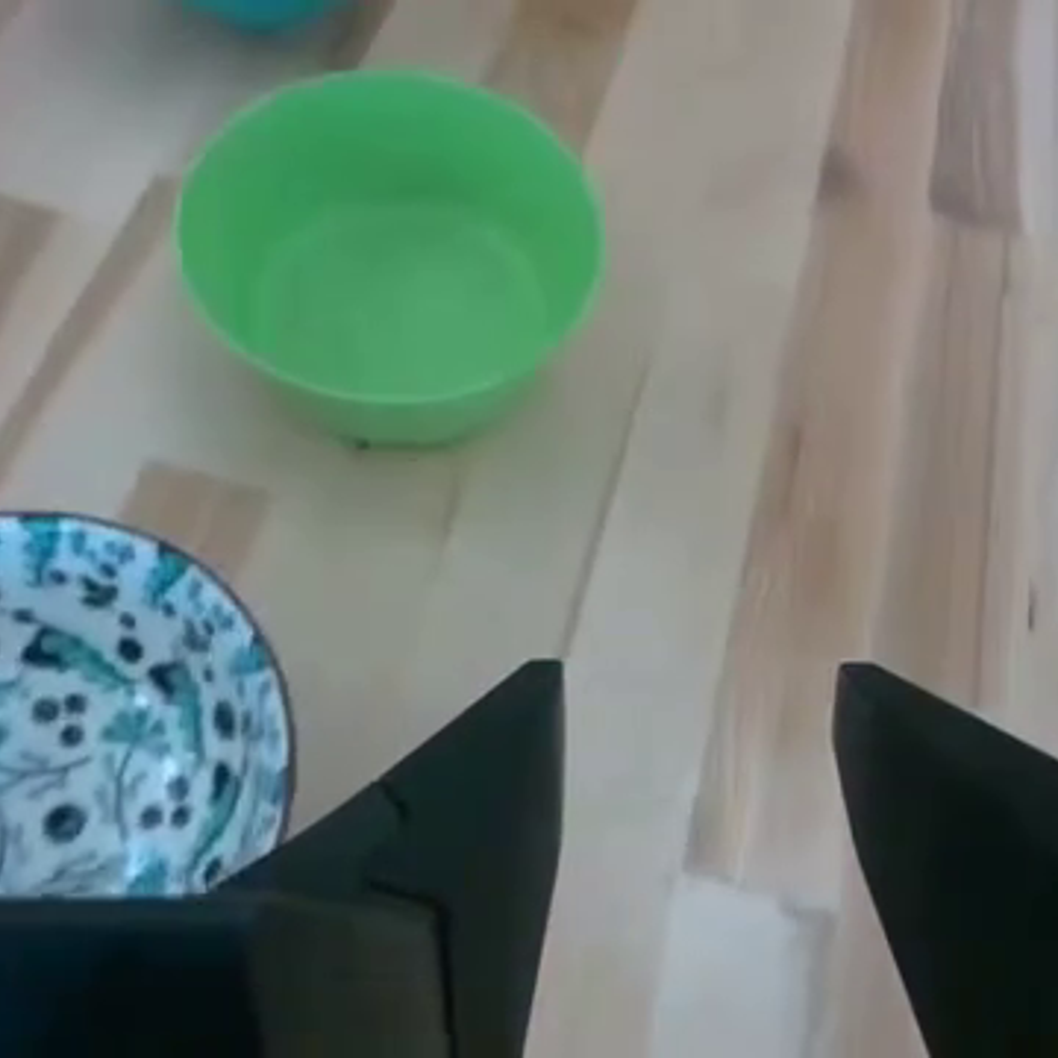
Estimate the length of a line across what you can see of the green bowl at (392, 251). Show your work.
Real size: about 11.1 cm
Edges: (279, 382), (498, 94)
Apparent size = sqrt((498 - 279)^2 + (382 - 94)^2) = 362 px
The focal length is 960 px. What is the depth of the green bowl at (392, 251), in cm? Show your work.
Depth = focal length * real size / apparent size = 960 * 11.1 / 362 = 29.4 cm
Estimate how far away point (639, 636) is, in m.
0.28
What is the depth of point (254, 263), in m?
0.30
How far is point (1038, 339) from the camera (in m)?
0.35
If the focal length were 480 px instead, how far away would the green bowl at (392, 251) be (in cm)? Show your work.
Depth = focal length * real size / apparent size = 480 * 11.1 / 362 = 14.7 cm
